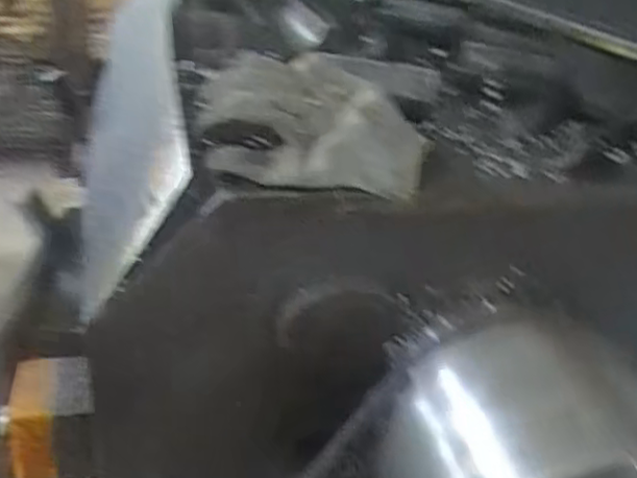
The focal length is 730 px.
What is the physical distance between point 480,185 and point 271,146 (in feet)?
0.494

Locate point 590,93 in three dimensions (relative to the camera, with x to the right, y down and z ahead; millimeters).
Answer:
(220, -117, 590)

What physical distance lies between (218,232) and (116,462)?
0.248 m

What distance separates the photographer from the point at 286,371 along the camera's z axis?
56.5cm

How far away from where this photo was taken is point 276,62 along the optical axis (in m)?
0.524

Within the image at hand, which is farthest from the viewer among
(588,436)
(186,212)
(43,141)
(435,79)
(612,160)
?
(43,141)

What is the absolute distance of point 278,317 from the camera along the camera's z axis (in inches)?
21.10

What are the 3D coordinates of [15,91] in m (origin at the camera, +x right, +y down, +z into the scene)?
(-1.009, -0.491, 2.440)

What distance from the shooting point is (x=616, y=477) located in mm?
391

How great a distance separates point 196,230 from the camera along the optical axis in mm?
483

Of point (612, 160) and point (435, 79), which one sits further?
point (435, 79)

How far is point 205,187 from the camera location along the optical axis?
0.484m

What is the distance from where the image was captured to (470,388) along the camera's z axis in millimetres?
454

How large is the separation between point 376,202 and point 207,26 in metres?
0.279

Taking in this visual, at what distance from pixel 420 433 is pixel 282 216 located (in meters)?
0.165

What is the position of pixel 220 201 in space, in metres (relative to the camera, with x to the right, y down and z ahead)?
(-0.063, -0.024, 0.470)

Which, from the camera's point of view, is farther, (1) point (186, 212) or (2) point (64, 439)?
(2) point (64, 439)

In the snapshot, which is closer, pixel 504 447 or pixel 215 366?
pixel 504 447

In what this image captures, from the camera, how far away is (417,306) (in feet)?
1.758

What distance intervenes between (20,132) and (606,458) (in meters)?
2.359

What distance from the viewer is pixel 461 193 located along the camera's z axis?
493 mm

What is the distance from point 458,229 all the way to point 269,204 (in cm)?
13.3

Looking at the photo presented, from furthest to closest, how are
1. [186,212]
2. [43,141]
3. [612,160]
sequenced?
[43,141], [612,160], [186,212]
